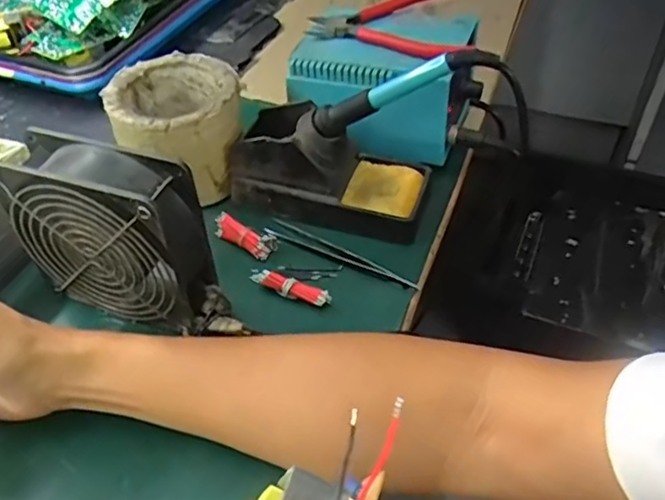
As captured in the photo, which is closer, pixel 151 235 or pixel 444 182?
pixel 151 235

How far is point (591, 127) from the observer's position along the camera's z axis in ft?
5.191

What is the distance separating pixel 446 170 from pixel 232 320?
226mm

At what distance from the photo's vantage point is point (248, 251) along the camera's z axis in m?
0.454

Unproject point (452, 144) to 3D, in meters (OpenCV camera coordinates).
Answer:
(0.101, -0.089, 0.504)

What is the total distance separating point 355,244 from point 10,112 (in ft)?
1.309

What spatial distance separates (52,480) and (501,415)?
0.250 metres

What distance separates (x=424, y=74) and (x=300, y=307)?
0.180m

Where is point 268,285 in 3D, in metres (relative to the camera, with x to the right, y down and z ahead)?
(-0.045, 0.025, 0.429)

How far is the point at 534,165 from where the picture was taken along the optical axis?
1300 mm

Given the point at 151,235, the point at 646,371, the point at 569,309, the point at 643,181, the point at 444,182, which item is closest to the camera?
the point at 646,371

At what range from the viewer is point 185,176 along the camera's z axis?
1.151 ft

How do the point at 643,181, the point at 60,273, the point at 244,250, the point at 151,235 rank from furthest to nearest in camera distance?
the point at 643,181 > the point at 244,250 > the point at 60,273 > the point at 151,235

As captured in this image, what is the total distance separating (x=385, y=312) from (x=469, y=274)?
2.356 feet

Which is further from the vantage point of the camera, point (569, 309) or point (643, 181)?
point (643, 181)

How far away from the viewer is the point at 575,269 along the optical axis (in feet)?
3.970

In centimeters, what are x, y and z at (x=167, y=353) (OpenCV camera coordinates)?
(-9.0, 5.6, 32.8)

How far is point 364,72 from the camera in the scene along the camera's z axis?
18.89 inches

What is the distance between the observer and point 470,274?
1104 millimetres

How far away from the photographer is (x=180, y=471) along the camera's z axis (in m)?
0.342

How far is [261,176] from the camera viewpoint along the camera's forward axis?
474 mm

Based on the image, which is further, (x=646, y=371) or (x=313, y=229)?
(x=313, y=229)

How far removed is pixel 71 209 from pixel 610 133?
1.568 metres
